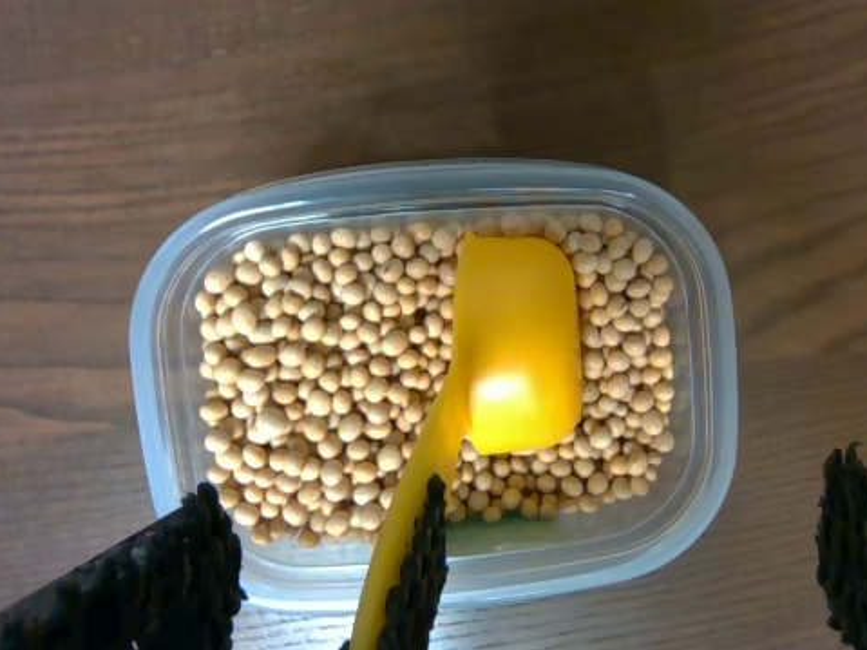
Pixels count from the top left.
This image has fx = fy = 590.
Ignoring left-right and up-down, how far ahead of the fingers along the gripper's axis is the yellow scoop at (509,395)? Approx. 5.9 cm.
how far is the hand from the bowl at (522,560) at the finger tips Approx. 8.1 cm.
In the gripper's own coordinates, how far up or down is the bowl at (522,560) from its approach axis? Down 6.1 cm.
